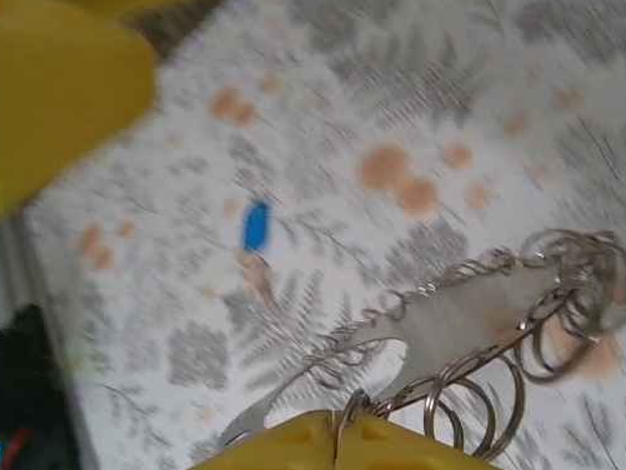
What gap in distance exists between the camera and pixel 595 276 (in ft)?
0.87

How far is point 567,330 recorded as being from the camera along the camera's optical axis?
260mm

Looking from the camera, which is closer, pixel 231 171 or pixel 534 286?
pixel 534 286

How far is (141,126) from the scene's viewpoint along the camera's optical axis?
1.864 ft

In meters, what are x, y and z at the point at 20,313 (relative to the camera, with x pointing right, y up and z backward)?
(-0.304, -0.081, -0.510)

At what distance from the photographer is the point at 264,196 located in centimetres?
42.1

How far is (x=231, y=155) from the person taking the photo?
0.47 metres

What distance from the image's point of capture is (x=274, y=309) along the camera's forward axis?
1.194 ft

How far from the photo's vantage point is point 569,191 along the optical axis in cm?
29.3

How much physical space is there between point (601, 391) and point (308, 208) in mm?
236

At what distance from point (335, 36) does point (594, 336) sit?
0.35 m

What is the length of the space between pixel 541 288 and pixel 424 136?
14.5 cm

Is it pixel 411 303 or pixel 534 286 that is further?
pixel 411 303

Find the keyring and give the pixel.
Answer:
(572, 286)

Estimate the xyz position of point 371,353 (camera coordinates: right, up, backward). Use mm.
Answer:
(38, -76, -311)

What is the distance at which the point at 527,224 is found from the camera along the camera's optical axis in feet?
0.97

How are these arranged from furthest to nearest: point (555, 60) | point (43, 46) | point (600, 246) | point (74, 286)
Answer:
1. point (74, 286)
2. point (555, 60)
3. point (600, 246)
4. point (43, 46)

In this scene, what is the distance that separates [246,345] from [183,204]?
172mm
